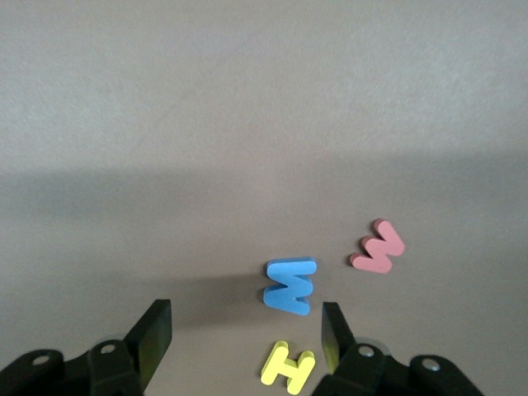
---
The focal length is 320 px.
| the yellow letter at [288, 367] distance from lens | 21.8 centimeters. |
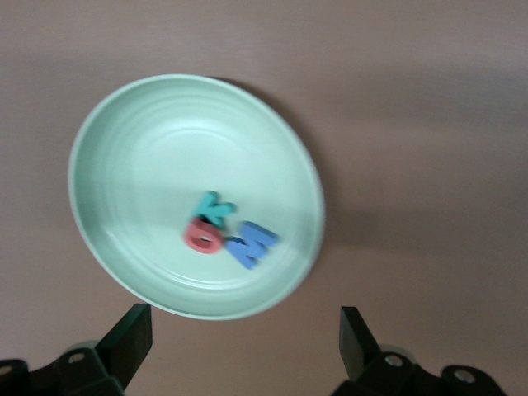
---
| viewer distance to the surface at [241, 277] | 28.0 centimeters. |
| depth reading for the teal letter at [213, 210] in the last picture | 25.5 centimeters. |
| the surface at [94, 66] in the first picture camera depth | 18.7 centimeters. |
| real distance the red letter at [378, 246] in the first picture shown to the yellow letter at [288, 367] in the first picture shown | 10.3 centimeters. |
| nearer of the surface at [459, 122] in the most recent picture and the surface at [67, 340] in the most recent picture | The surface at [459, 122] in the most recent picture. |
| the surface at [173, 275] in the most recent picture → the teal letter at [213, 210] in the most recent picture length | 8.2 centimeters. |
